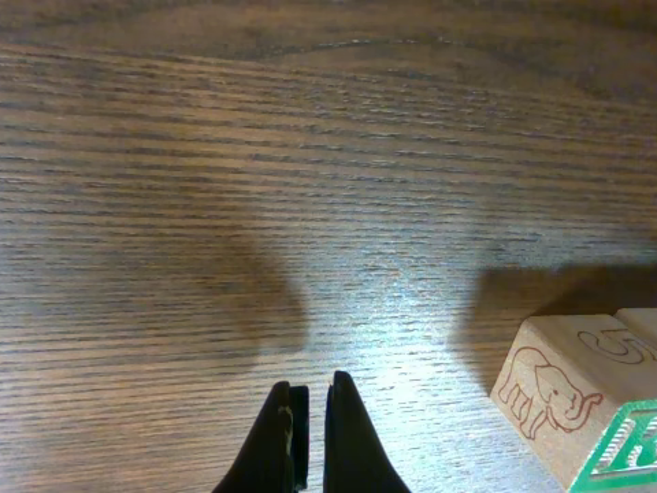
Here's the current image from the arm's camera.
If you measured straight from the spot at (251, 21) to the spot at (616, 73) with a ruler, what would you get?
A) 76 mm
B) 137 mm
A

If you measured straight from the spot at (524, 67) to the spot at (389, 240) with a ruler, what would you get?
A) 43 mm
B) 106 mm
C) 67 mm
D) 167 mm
A

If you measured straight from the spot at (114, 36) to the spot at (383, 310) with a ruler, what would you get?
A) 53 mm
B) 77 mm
B

